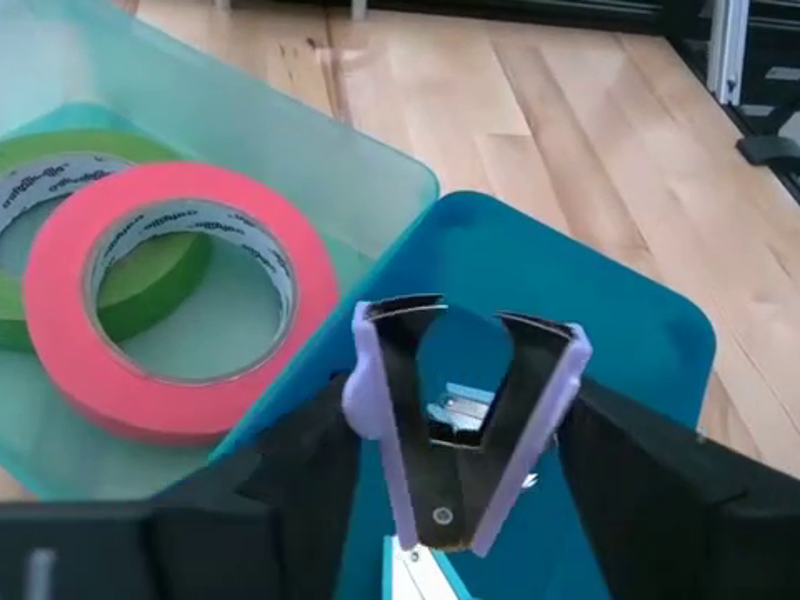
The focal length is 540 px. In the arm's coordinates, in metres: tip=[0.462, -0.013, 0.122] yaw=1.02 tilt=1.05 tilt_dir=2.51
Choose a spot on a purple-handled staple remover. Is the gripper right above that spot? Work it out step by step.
Purple-handled staple remover: at (454, 469)
Going straight down, the gripper lands at: (398, 552)
Error right in the picture: about -0.004 m
Error up in the picture: about -0.018 m (measured in the arm's xy plane; from this camera angle, the point appears above the landing spot)
Picture right, in the arm's axes = (cos(yaw), sin(yaw)) = (cos(1.02), sin(1.02)) = (0.523, 0.852)
Picture up, in the arm's axes = (-sin(yaw), cos(yaw)) = (-0.852, 0.523)
Move = error right * picture right + error up * picture up = -0.004 * (0.523, 0.852) + (-0.018) * (-0.852, 0.523) = (0.013, -0.013) m
New position = tip + move = (0.462, -0.013) + (0.013, -0.013) = (0.475, -0.026) m
Length of the move = sqrt(0.013^2 + (-0.013)^2) = 0.018 m
Lined up (within 0.02 m)? 0.018 < 0.02, so yes
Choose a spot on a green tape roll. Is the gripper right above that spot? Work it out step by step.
Green tape roll: at (25, 172)
Going straight down, the gripper lands at: (398, 552)
Error right in the picture: about -0.188 m
Error up in the picture: about 0.159 m
Picture right, in the arm's axes = (cos(yaw), sin(yaw)) = (cos(1.02), sin(1.02)) = (0.523, 0.852)
Picture up, in the arm's axes = (-sin(yaw), cos(yaw)) = (-0.852, 0.523)
Move = error right * picture right + error up * picture up = -0.188 * (0.523, 0.852) + 0.159 * (-0.852, 0.523) = (-0.234, -0.077) m
New position = tip + move = (0.462, -0.013) + (-0.234, -0.077) = (0.228, -0.090) m
Length of the move = sqrt((-0.234)^2 + (-0.077)^2) = 0.246 m
Lined up (within 0.02 m)? 0.246 >= 0.02, so no
